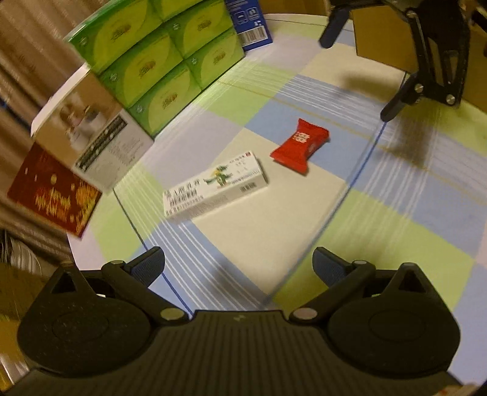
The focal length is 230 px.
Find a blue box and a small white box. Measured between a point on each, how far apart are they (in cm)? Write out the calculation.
Blue box: pixel (246, 12), depth ≈ 32.3 cm
Small white box: pixel (239, 176), depth ≈ 23.1 cm
Difference across the image ≈ 33.4 cm
Depth difference = 32.3 − 23.1 = 9.2 cm
Total distance = √(difference across the image² + depth difference²) = √(33.4² + 9.2²) = 34.6 cm
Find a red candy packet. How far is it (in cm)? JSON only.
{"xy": [308, 138], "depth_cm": 23.1}
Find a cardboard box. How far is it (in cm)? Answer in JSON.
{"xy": [224, 51], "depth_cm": 34.6}
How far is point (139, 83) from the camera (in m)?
0.285
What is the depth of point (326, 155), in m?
0.238
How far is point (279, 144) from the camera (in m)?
0.263
